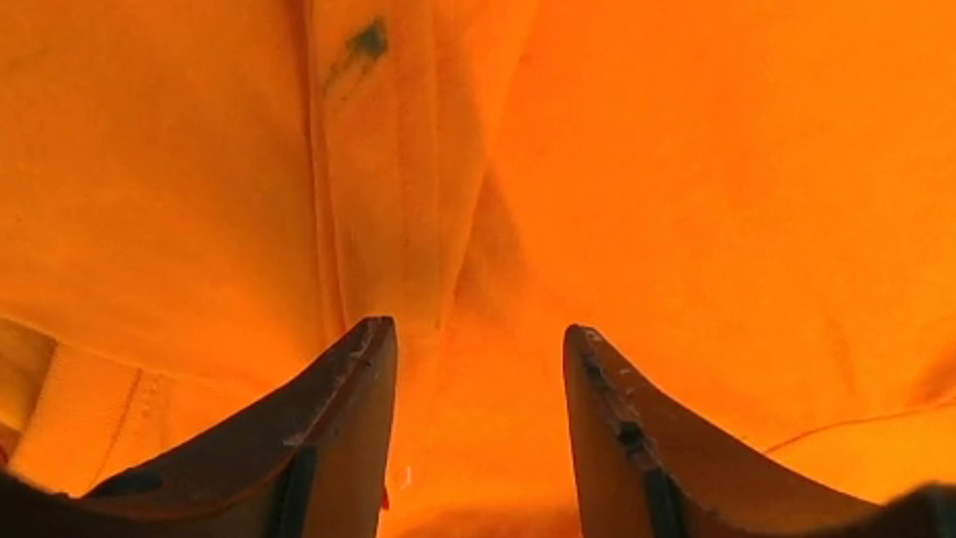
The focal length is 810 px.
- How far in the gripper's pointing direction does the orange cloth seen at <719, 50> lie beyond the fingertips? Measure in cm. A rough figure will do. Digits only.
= 4
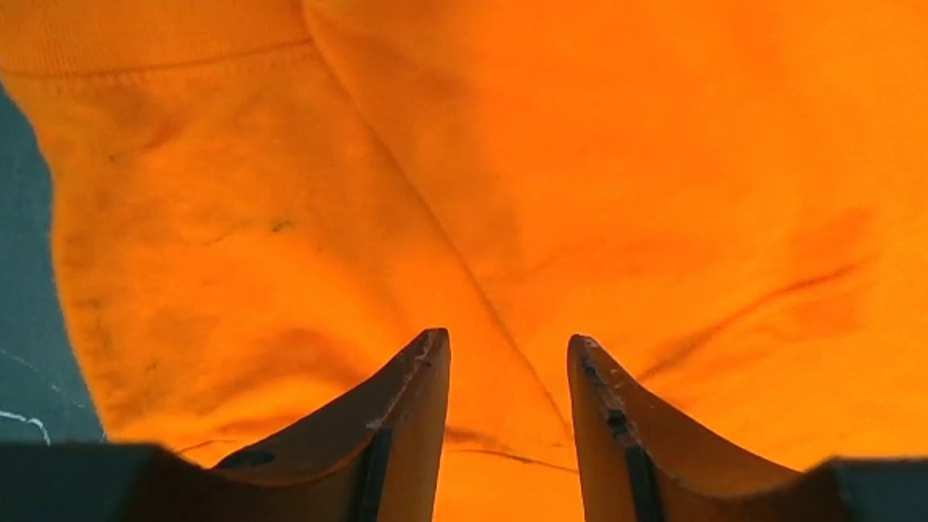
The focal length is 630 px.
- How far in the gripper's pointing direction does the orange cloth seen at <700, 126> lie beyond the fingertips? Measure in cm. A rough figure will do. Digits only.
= 6
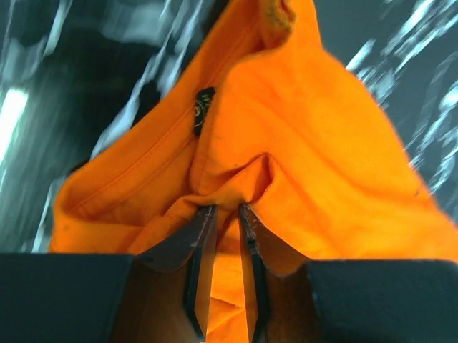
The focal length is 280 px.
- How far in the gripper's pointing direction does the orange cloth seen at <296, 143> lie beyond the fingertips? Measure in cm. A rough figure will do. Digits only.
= 3
